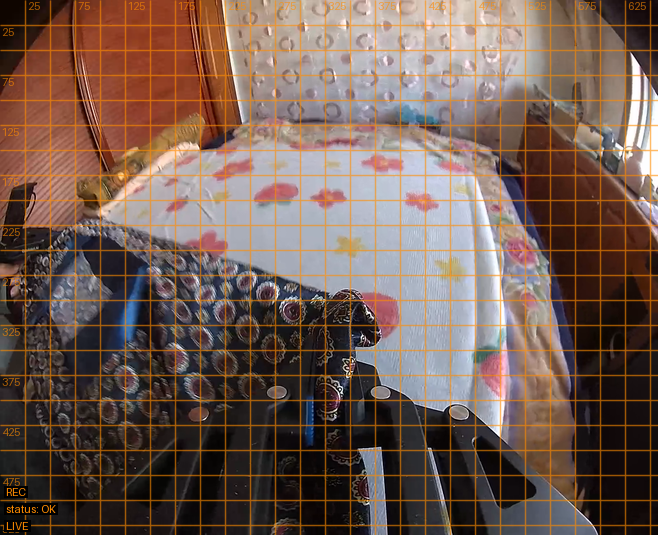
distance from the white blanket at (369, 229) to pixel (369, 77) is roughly 1.86 m
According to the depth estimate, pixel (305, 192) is 0.26 m from the camera.
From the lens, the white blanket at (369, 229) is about 0.21 m away.
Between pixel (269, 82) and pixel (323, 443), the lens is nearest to pixel (323, 443).
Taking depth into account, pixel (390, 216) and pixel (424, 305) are 0.10 m apart.
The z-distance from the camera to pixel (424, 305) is 0.16 m.
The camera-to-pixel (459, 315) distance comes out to 0.15 m.
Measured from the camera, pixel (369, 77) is 1.40 m away.
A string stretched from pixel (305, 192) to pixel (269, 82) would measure 2.09 m.
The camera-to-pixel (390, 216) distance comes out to 0.22 m.
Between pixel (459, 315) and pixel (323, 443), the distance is 0.12 m.
